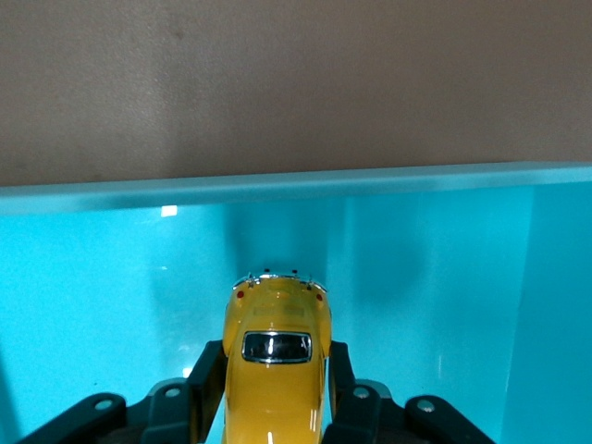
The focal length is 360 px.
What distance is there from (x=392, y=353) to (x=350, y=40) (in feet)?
0.587

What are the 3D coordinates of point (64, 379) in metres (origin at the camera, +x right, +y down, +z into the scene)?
(-0.128, 0.084, 0.194)

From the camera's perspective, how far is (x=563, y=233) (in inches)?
7.68

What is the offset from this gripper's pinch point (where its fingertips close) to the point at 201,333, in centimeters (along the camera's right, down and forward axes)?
(-4.4, -0.2, 3.5)

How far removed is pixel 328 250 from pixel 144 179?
0.100 m

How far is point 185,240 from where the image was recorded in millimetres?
184

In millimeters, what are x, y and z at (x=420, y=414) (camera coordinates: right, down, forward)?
(35, 55, 103)

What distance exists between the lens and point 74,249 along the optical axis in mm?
176

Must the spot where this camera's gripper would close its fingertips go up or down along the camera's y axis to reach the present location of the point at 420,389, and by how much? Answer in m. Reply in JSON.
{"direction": "down", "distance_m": 0.045}

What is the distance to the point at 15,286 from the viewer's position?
176mm

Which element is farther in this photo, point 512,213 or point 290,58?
point 512,213

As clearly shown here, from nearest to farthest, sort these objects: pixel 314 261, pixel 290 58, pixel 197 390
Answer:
pixel 197 390, pixel 290 58, pixel 314 261

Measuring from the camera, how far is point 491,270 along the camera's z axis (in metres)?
0.215

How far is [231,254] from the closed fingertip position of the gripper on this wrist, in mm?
59

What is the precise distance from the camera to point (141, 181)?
16.9 cm

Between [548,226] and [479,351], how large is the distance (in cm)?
8.9

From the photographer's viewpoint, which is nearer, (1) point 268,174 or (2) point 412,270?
(1) point 268,174

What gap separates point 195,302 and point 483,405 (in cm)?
20.6

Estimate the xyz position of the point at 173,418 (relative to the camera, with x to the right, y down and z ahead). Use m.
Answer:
(-0.035, 0.054, 0.100)

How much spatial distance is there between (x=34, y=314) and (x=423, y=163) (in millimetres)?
217

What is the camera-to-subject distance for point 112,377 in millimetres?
198

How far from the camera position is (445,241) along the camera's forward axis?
20.5 cm

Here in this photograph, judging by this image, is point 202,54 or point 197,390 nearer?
point 197,390

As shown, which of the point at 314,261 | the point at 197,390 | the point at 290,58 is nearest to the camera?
the point at 197,390

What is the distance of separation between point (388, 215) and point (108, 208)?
5.32 inches

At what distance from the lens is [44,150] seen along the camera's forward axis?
0.163 meters

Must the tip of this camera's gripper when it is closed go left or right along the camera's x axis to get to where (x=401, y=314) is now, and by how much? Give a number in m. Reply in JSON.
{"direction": "right", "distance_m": 0.072}
